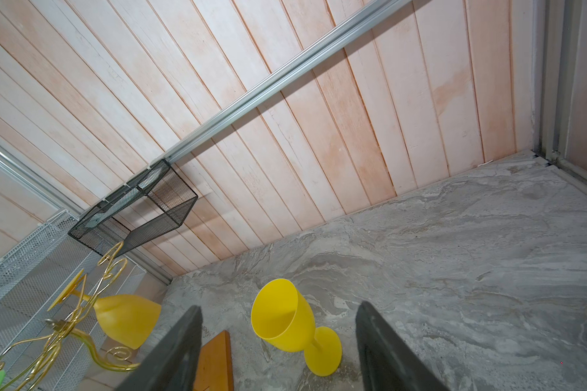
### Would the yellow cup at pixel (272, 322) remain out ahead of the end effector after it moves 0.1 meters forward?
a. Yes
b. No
a

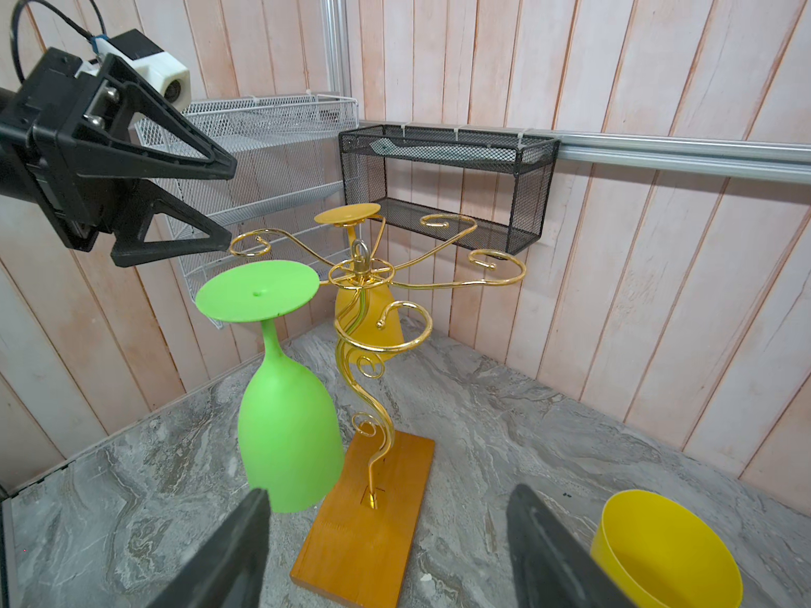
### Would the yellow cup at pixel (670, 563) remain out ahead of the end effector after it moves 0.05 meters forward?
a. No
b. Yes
b

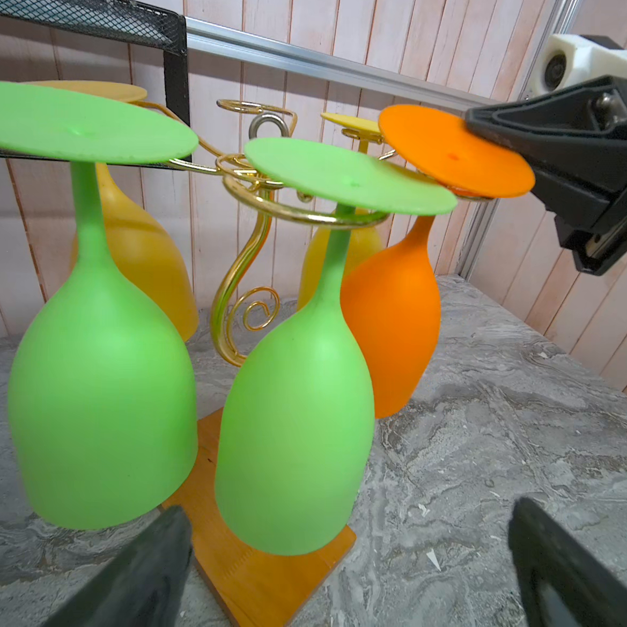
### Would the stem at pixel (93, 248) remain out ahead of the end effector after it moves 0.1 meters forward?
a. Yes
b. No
b

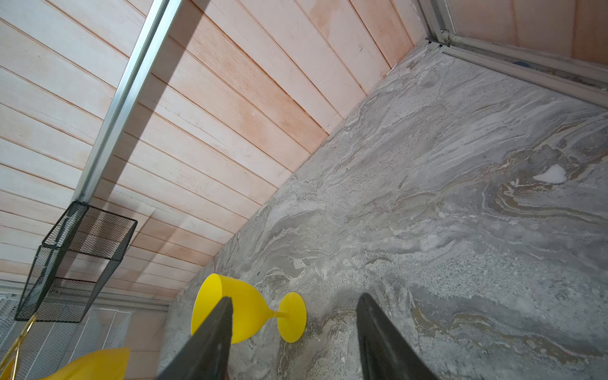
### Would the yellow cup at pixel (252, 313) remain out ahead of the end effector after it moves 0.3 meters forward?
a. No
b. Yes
a

